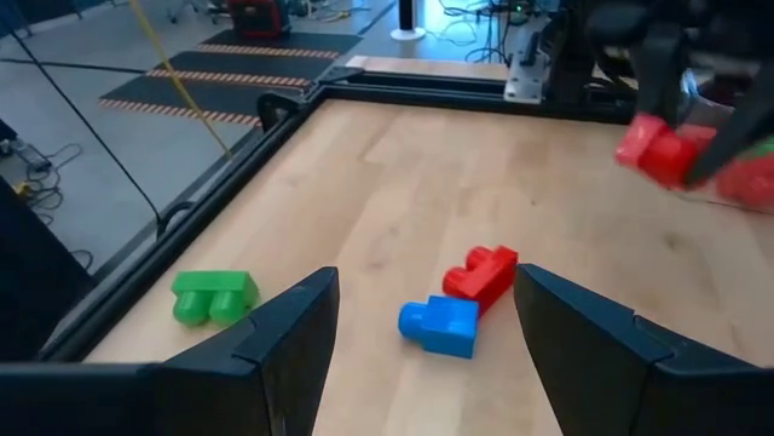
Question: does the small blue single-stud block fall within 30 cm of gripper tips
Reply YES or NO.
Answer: YES

